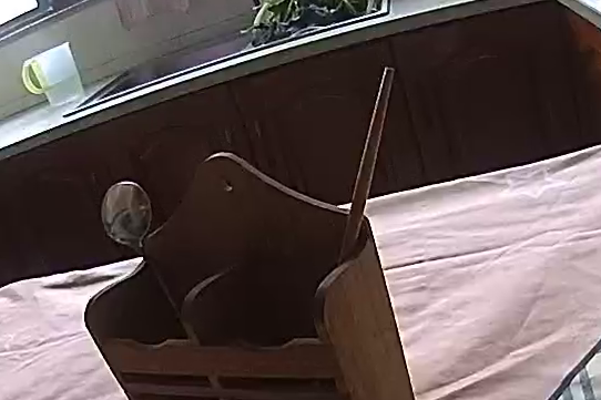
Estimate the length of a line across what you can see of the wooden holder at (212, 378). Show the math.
Actual size ≈ 16.9 cm
Edge pixels: (87, 307), (398, 338)
Size in pixels = √((398 − 87)² + (338 − 307)²) = 313 px
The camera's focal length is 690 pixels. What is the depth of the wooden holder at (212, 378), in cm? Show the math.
Distance from the camera = focal length × actual size ÷ size in pixels = 690 × 16.9 ÷ 313 = 37.3 cm
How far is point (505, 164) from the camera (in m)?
1.428
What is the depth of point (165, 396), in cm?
36.6
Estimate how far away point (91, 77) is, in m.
1.977
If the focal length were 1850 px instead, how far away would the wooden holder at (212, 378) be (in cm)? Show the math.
Distance from the camera = focal length × actual size ÷ size in pixels = 1850 × 16.9 ÷ 313 = 99.9 cm
